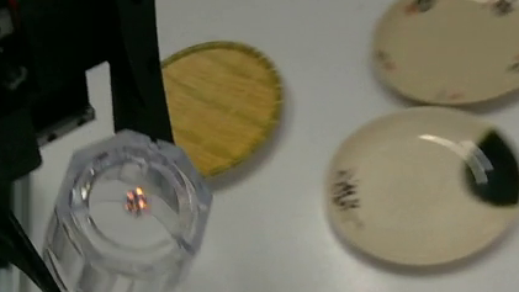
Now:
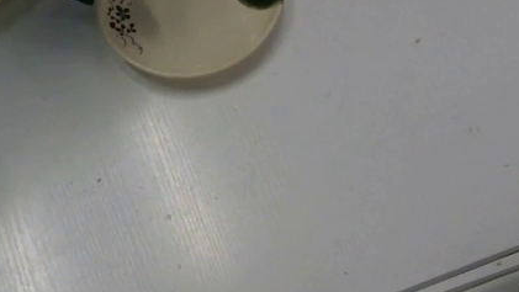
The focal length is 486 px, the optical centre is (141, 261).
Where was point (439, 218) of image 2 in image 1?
out of view
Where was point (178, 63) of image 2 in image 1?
[396, 245]
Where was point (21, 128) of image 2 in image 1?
[239, 276]
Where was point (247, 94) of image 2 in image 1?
[464, 289]
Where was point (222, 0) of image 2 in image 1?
[452, 192]
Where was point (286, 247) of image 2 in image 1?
out of view
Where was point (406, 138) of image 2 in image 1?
out of view
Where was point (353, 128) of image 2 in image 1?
out of view
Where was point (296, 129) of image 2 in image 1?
out of view
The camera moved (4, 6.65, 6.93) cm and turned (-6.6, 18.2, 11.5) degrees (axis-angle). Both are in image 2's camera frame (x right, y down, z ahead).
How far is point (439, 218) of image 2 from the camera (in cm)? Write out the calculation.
In image 1: out of view, so can't triangulate
Depth by eye: about 34.5 cm
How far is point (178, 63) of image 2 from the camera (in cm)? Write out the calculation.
In image 1: (396, 245)
Lens distortion: small
Without the rotation = (396, 245) rotated by (6.6, -18.2, -11.5) degrees = (213, 161)
Shift in y = 161 - 63 = 98 px
Pixels from centre = 161 - 261 = -100 px
Depth = (focal length * move down - pixels from centre * move ahead) / shift = (486 * 6.65 - (-100) * 6.93) / 98 = (3231.9 - (-693)) / 98 = 3924.9 / 98 = 40.1 cm
